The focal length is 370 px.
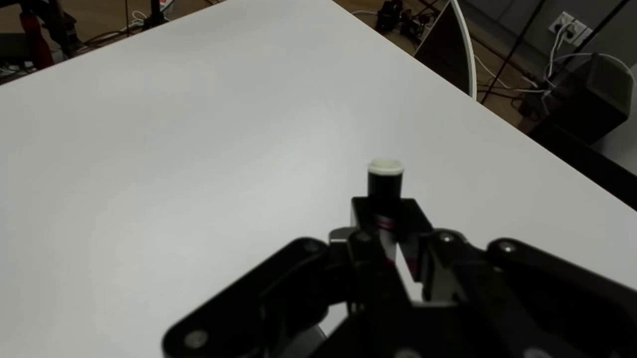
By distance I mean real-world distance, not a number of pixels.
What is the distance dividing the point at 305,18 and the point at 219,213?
0.421m

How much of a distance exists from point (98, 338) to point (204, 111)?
27.0 centimetres

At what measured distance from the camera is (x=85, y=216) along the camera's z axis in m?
0.340

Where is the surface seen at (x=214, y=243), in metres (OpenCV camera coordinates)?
(-0.105, 0.063, 0.364)

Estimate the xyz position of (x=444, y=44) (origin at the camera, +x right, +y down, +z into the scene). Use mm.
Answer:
(481, -530, 1416)

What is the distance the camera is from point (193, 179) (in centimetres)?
39.7

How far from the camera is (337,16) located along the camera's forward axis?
2.237ft

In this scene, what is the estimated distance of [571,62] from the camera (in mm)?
2197

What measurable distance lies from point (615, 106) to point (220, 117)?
5.350 ft

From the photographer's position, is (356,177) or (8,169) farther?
(356,177)

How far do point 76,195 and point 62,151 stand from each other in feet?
0.180

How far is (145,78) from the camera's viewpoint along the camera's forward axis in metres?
0.455

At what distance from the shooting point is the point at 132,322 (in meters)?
0.304

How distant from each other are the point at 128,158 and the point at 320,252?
1.114 ft

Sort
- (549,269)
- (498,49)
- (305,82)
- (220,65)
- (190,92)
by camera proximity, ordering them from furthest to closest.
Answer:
(498,49) → (305,82) → (220,65) → (190,92) → (549,269)

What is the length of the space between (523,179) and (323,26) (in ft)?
1.389

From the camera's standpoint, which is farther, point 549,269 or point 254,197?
point 254,197

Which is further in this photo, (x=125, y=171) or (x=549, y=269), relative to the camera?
(x=125, y=171)

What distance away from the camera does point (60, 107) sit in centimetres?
39.6

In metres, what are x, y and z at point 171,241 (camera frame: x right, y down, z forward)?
(-0.143, 0.059, 0.352)

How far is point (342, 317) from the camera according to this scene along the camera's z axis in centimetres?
36.2

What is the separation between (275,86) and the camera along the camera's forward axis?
20.50 inches

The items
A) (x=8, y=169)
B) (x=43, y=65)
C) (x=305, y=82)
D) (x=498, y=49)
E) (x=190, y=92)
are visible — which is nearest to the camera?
(x=8, y=169)
